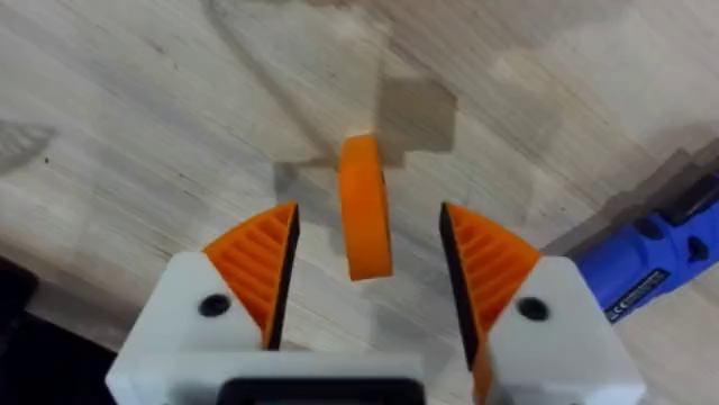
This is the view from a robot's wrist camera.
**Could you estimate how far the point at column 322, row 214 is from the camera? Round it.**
Estimated at 27 centimeters.

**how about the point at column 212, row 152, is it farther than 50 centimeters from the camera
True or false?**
false

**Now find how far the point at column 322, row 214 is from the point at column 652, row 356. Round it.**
That's roughly 28 centimeters.

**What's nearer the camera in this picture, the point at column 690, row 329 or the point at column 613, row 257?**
the point at column 613, row 257

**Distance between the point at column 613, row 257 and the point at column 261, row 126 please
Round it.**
It's about 22 centimeters.

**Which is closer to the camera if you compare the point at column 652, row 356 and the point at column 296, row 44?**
the point at column 296, row 44

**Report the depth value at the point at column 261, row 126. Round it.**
About 24 centimeters from the camera.

